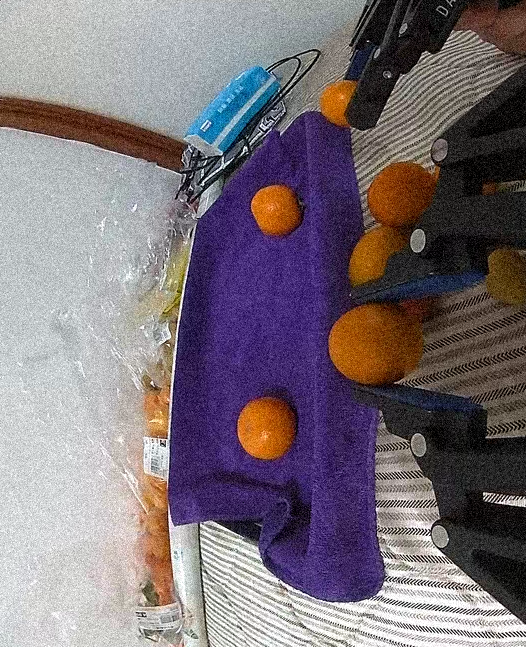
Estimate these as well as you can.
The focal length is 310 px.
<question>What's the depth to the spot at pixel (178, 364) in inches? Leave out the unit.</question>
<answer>12.4</answer>
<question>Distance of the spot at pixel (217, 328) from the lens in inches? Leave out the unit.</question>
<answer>12.8</answer>
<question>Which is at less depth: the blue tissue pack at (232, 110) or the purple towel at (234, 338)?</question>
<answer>purple towel</answer>
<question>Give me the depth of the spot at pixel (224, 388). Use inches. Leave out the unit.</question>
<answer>11.2</answer>
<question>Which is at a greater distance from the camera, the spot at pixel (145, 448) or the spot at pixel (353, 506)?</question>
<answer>spot at pixel (145, 448)</answer>
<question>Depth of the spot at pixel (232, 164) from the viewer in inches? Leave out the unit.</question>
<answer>16.1</answer>
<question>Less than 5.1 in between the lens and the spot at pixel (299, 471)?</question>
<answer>no</answer>
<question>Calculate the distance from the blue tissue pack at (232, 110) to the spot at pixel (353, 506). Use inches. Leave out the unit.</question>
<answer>19.0</answer>
